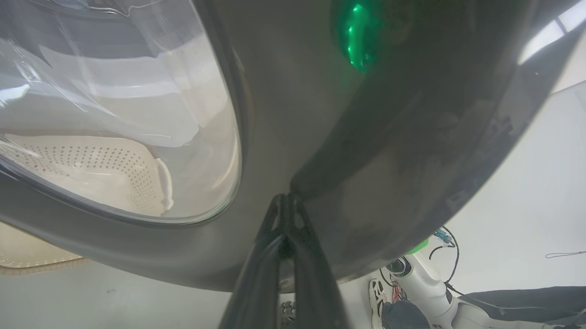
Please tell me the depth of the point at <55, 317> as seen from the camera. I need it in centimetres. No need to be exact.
The point at <55, 317> appears at a camera distance of 39 cm.

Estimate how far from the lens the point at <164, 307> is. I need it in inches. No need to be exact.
The point at <164, 307> sits 21 in from the camera.

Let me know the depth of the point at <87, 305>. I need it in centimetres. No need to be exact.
In camera coordinates, the point at <87, 305> has a depth of 43 cm.

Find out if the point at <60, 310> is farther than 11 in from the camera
yes

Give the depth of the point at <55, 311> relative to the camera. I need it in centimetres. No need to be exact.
The point at <55, 311> is at a depth of 39 cm.

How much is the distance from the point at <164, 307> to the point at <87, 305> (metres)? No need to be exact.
The real-world distance between the point at <164, 307> and the point at <87, 305> is approximately 0.16 m.

